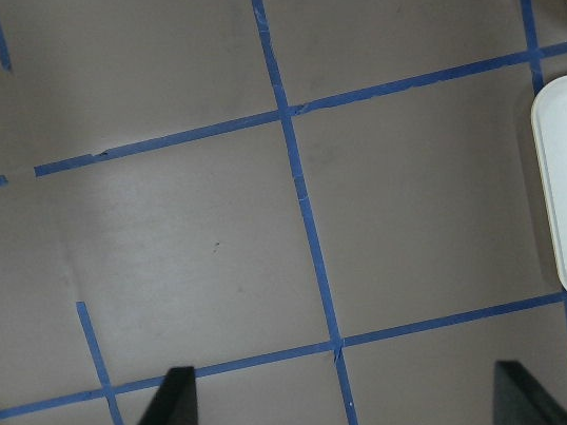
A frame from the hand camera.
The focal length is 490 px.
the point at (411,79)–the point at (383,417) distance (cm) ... 35.3
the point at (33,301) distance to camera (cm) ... 51.7
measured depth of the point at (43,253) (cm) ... 50.6
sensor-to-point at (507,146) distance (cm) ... 46.0
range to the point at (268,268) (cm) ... 49.8
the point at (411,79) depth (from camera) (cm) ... 45.2
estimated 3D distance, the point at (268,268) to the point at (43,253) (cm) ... 22.7
